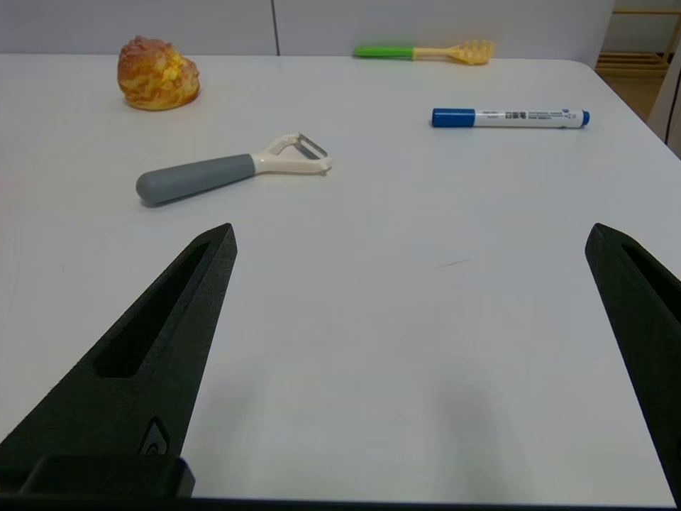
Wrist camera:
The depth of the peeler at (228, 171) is 0.354 m.
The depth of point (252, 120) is 0.451 m.
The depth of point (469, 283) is 0.272 m.
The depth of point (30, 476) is 0.066 m.
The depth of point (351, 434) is 0.208 m.
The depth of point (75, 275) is 0.293 m.
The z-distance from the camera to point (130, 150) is 0.409 m.
